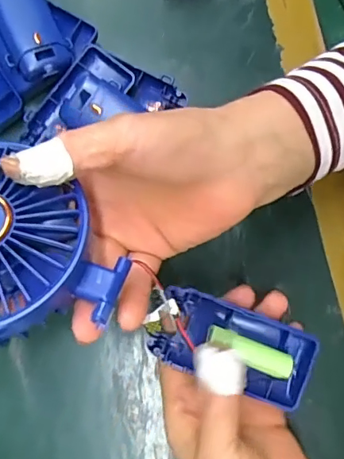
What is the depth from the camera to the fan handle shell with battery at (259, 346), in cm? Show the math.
Opposite edges: (149, 313), (309, 375)
Actual size parallel to the image plane ≈ 9.7 cm
Apparent size = √((309 - 149)² + (375 - 313)²) = 172 px
Focal length ≈ 480 px
Depth = focal length × actual size / apparent size = 480 × 9.7 / 172 = 27.1 cm
